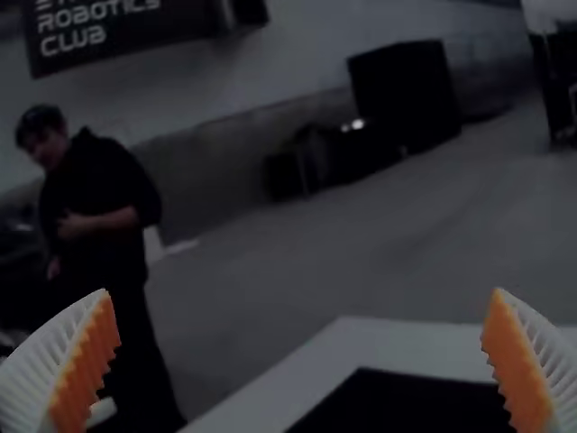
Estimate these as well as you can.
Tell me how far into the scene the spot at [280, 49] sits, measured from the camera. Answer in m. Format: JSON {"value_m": 4.39}
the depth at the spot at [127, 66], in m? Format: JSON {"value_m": 3.54}
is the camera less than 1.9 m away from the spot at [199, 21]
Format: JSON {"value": false}
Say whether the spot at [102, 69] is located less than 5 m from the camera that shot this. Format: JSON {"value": true}
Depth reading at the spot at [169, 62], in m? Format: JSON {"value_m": 3.75}
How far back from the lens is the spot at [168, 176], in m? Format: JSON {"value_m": 3.89}
